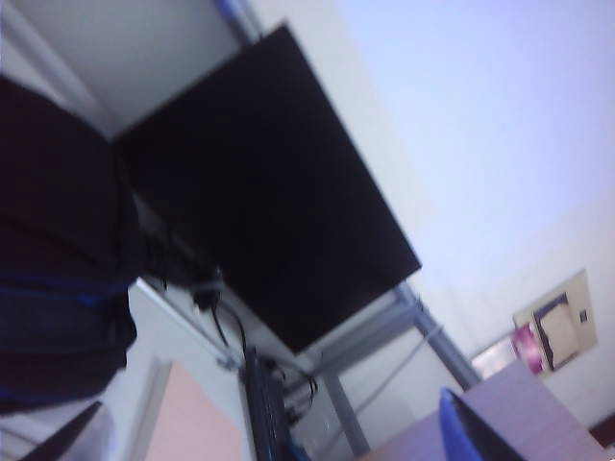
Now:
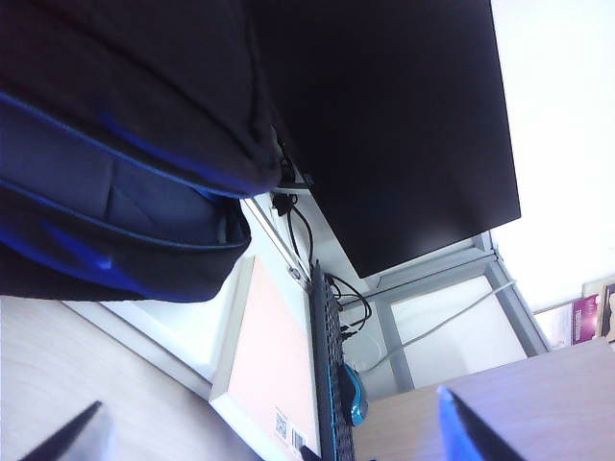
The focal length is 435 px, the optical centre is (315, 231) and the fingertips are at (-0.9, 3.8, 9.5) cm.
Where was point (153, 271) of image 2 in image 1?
[26, 377]
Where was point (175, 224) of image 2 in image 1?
[56, 334]
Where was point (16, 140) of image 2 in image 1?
out of view
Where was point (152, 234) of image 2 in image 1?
[24, 345]
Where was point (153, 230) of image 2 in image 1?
[26, 341]
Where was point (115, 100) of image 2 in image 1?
out of view
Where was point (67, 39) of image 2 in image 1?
out of view
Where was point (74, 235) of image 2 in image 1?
out of view
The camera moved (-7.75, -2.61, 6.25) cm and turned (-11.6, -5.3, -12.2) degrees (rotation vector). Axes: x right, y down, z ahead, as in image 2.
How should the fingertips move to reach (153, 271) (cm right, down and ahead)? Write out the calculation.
Match in image 1: (26, 377)
Lens distortion: small
Corrected for the turn = (26, 377) rotated by (11.6, 5.3, 12.2) degrees = (75, 226)
Disparity in x = 75 − 153 = -78 px
Pixels from centre = 75 − 315 = -240 px
Depth = (focal length × move right − pixels from centre × move ahead) ÷ disparity = (435 × (-7.75) − (-240) × 6.25) ÷ (-78) = (-3371.25 − (-1500)) ÷ (-78) = -1871.25 ÷ (-78) = 24.0 cm
Right of the camera = (x − centre x) × depth ÷ focal length = (153 − 315) × 24.0 ÷ 435 = -8.9 cm
Down from the camera = (y − centre y) × depth ÷ focal length = (271 − 231) × 24.0 ÷ 435 = 2.2 cm
Offset = (right, down, depth) − fingertips = (-8.9, 2.2, 24.0) − (-0.9, 3.8, 9.5) = (-8.0, -1.6, 14.5) cm
Between the fingers? no
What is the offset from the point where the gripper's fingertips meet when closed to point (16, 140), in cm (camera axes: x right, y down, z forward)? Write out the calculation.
Match in image 1: out of view, so can't triangulate
Estimated depth ≈ 19.4 cm
Right of the camera = (x − centre x) × depth ÷ focal length = (16 − 315) × 19.4 ÷ 435 = -13.3 cm
Down from the camera = (y − centre y) × depth ÷ focal length = (140 − 231) × 19.4 ÷ 435 = -4.1 cm
Offset = (right, down, depth) − fingertips = (-13.3, -4.1, 19.4) − (-0.9, 3.8, 9.5) = (-12.4, -7.9, 9.9) cm
Between the fingers? no
